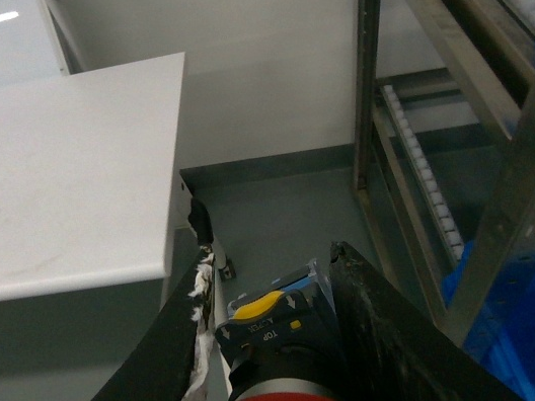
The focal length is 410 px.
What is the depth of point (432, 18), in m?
0.58
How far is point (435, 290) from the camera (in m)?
0.84
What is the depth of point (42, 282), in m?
0.46
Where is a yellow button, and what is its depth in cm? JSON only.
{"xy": [257, 307], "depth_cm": 9.9}
